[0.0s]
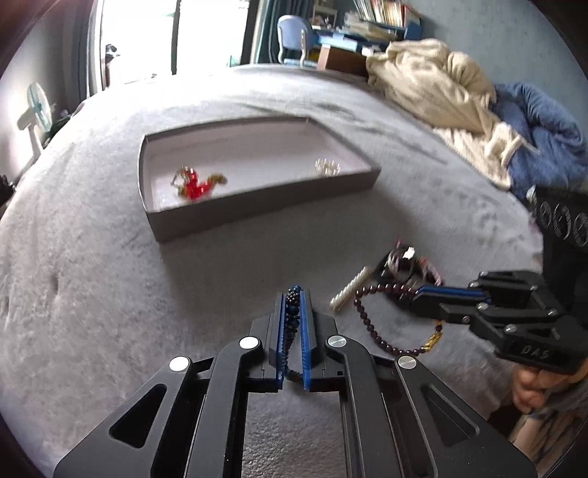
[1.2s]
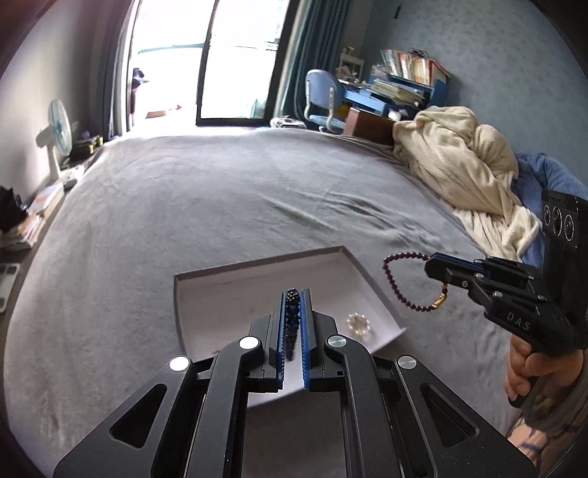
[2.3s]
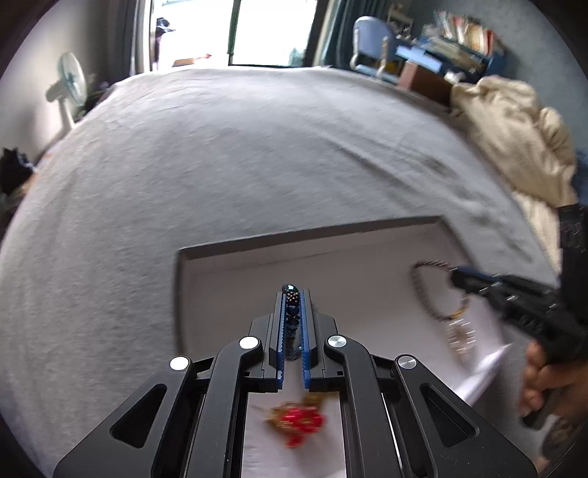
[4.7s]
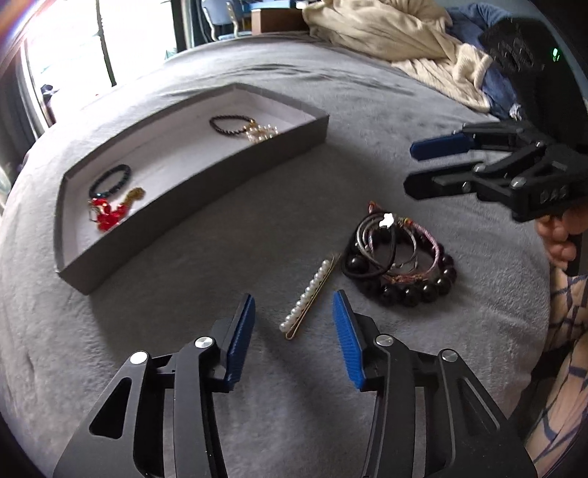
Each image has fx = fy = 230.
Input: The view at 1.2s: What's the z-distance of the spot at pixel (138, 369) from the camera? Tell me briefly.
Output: Looks like 7.6 inches.
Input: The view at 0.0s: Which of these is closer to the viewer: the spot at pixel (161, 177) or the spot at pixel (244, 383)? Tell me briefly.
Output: Going with the spot at pixel (244, 383).
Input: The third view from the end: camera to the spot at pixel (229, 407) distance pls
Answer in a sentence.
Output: The camera is 1.9 inches from the spot at pixel (229, 407).
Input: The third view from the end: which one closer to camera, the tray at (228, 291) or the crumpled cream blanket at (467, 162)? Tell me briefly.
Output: Should be the tray.
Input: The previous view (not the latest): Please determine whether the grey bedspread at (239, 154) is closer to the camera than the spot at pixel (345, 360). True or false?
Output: False.
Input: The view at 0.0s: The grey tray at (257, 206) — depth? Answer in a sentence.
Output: It's about 8.6 inches away.
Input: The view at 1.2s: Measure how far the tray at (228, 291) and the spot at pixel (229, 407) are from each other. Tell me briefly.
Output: Around 11.2 inches.
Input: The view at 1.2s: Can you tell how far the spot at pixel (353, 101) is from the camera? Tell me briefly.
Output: Maybe 61.5 inches.
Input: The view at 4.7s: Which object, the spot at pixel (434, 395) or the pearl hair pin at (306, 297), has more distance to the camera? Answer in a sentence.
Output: It would be the pearl hair pin at (306, 297).
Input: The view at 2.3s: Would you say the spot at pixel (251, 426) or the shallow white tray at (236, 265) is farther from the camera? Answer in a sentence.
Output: The shallow white tray at (236, 265) is more distant.
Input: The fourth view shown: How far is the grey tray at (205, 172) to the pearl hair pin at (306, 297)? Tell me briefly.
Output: Around 4.5 inches.
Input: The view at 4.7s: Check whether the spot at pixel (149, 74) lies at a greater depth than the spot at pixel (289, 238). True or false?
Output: True.
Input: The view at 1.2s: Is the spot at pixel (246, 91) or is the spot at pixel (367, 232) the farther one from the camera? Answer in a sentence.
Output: The farther one is the spot at pixel (246, 91).
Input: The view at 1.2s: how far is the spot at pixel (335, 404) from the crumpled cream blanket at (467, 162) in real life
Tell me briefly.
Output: ~40.1 inches
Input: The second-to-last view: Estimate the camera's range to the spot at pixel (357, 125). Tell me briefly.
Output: Somewhere near 16.8 inches.
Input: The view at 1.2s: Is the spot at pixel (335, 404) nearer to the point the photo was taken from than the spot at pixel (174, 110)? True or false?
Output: True.
